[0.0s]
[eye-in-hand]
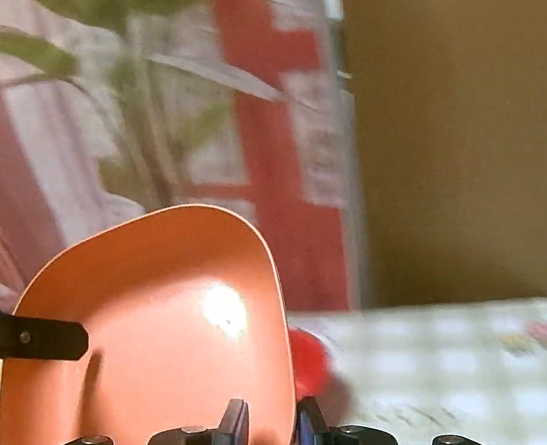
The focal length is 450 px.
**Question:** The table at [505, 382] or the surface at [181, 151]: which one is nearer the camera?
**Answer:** The table at [505, 382], I think.

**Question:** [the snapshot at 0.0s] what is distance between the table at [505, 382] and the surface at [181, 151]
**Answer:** Just about 17.0 in.

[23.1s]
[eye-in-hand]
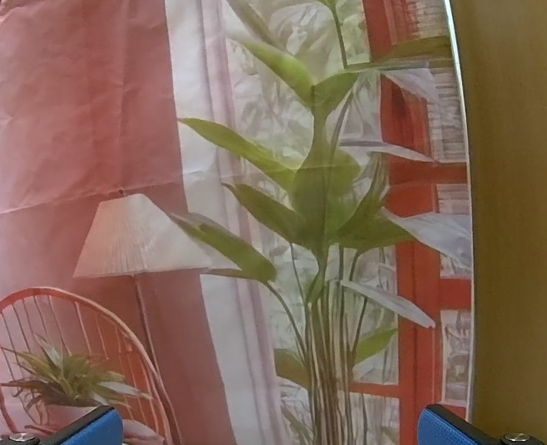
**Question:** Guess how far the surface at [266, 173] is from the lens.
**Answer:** About 25.2 in from the camera.

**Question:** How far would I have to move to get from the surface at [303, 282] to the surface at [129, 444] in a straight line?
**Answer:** Somewhere around 20.3 in.

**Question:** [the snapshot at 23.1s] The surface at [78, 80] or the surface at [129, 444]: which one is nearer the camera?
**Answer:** The nearer one is the surface at [78, 80].

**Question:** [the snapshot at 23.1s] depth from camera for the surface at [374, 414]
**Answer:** Looks like 25.9 in.

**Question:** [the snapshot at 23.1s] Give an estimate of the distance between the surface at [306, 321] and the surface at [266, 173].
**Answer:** Close to 8.8 in.

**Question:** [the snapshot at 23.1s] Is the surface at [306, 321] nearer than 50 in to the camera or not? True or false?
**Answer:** true

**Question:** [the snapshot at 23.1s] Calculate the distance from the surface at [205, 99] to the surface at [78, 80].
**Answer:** Close to 9.0 in.

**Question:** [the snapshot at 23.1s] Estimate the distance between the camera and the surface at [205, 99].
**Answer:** I'd say 25.3 in.

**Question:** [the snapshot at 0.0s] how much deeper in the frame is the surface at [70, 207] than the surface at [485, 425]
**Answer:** Looks like 10.0 in.

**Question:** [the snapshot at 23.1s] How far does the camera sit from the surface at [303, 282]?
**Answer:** Close to 25.7 in.

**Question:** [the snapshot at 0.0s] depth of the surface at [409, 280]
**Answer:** The camera is 23.1 in from the surface at [409, 280].

